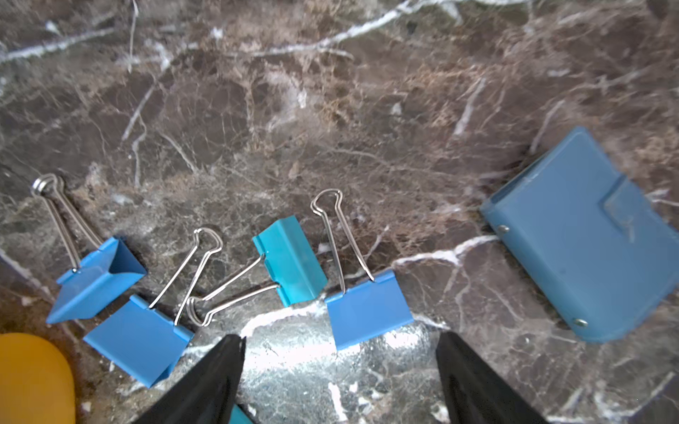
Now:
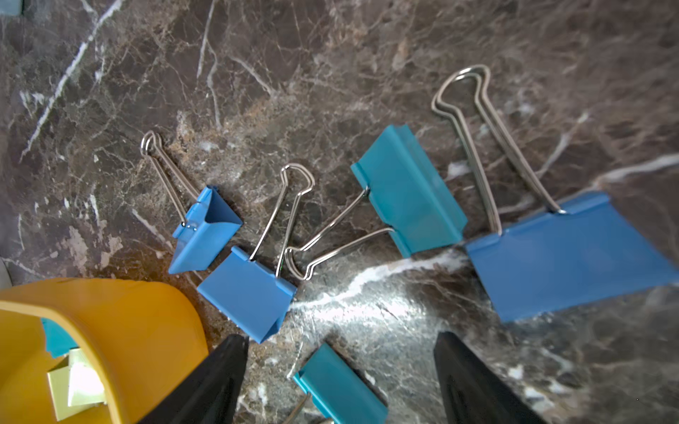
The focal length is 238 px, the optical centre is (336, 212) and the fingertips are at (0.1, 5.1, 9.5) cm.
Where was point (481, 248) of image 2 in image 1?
[333, 301]
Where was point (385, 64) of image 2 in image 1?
[284, 173]
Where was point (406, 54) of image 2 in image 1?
[297, 170]
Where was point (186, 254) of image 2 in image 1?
[77, 302]
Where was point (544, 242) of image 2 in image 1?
[365, 298]
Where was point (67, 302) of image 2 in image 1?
out of view
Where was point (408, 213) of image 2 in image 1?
[288, 276]
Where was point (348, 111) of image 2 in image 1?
[256, 197]
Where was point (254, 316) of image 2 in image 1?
[146, 362]
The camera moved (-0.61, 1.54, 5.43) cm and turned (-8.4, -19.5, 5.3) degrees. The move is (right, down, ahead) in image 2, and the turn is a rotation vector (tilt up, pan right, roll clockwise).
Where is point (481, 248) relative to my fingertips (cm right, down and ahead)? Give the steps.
Same point in image 1: (333, 301)
Lens distortion: small
Corrected for the turn = (333, 301) rotated by (8.4, 19.5, -5.3) degrees = (422, 263)
Disparity in x = 422 - 481 = -59 px
Pixels from centre = 422 - 336 = 86 px
Depth = (focal length × move right - pixels from centre × move ahead) / disparity = (238 × (-0.61) - 86 × 5.43) / (-59) = (-145.18 - 466.98) / (-59) = -612.16 / (-59) = 10.4 cm
Right of the camera = (x - centre x) × depth / focal length = (481 - 336) × 10.4 / 238 = 6.3 cm
Down from the camera = (y - centre y) × depth / focal length = (248 - 212) × 10.4 / 238 = 1.6 cm
From the fingertips = (right, down, depth) - fingertips = (6.3, 1.6, 10.4) - (0.1, 5.1, 9.5) = (6.2, -3.5, 0.9) cm
Between the fingers? no
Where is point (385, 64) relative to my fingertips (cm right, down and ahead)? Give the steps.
Same point in image 1: (284, 173)
Lens distortion: small
Corrected for the turn = (284, 173) rotated by (8.4, 19.5, -5.3) degrees = (361, 138)
Disparity in y = 138 - 64 = 74 px
Pixels from centre = 138 - 212 = -74 px
Depth = (focal length × move down - pixels from centre × move ahead) / disparity = (238 × 1.54 - (-74) × 5.43) / 74 = (366.52 - (-401.82)) / 74 = 768.34 / 74 = 10.4 cm
Right of the camera ≈ 2.1 cm
Down from the camera ≈ -6.0 cm
From the fingertips = (right, down, depth) - fingertips = (2.1, -6.0, 10.4) - (0.1, 5.1, 9.5) = (2.0, -11.1, 0.9) cm
Between the fingers? no
